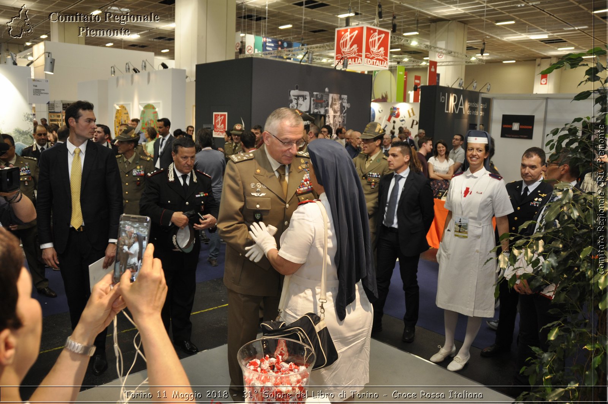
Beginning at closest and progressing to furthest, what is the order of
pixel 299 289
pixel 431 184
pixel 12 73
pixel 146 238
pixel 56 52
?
pixel 146 238 → pixel 299 289 → pixel 431 184 → pixel 12 73 → pixel 56 52

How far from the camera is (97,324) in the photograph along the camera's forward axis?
1.11 m

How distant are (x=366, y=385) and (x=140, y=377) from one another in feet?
4.07

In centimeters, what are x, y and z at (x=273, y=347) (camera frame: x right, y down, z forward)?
(-10, 47, 148)

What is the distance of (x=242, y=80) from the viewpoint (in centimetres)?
874

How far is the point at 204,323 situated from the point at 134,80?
10360 millimetres

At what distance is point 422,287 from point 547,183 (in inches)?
90.2

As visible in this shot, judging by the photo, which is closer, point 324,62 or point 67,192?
point 67,192

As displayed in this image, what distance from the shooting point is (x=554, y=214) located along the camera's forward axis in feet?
5.11

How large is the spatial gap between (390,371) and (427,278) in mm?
3130

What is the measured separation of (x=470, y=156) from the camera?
3.33 meters

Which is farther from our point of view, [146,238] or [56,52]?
[56,52]

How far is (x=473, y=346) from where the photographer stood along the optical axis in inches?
154

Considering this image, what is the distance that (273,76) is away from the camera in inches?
347

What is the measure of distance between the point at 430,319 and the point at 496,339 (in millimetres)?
765

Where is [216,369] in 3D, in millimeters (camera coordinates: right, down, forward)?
(-542, 1040, 2846)

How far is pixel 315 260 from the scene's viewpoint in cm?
199

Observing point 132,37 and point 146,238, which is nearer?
point 146,238

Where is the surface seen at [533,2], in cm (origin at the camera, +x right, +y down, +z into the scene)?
(658, -571, 1316)

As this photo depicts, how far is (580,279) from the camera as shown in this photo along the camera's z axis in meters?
1.65

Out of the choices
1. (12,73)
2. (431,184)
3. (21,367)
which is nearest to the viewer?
(21,367)

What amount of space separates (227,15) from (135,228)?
11402 mm

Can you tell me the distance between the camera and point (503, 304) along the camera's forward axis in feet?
12.0
